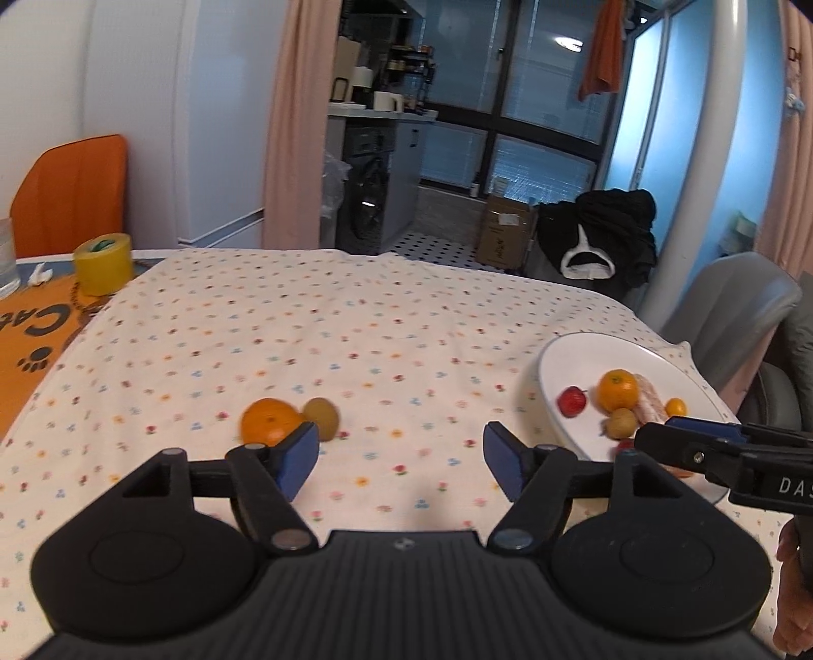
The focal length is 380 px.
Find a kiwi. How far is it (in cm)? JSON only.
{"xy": [317, 411], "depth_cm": 23.5}
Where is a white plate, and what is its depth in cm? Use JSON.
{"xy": [577, 358], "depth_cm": 32.4}
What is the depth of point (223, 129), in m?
0.773
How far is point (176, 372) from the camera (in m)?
0.262
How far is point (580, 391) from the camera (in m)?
0.284
